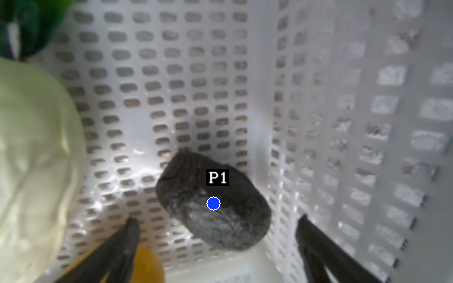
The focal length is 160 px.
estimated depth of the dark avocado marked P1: 99mm
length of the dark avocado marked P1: 83mm
